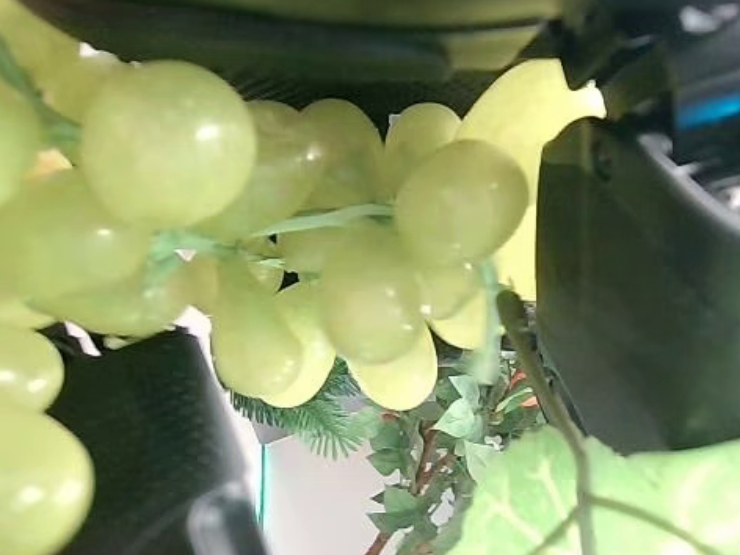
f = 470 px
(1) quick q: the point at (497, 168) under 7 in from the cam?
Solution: Yes.
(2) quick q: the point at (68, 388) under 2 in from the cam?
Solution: No.
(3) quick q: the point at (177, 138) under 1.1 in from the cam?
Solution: No.
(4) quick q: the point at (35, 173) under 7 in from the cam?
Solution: Yes.
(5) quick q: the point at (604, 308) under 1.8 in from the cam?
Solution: No.
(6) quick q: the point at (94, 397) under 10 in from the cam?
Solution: Yes.
